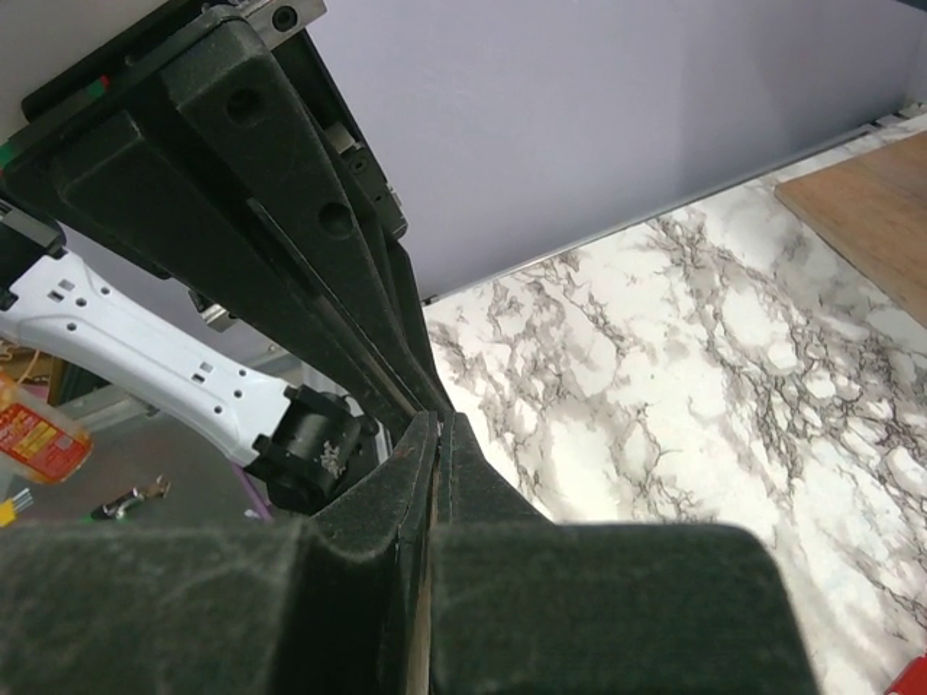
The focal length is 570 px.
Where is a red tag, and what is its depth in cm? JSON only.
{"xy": [44, 448], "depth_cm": 66.4}
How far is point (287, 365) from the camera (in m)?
0.719
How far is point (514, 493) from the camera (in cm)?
9.1
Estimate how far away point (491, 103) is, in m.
0.608
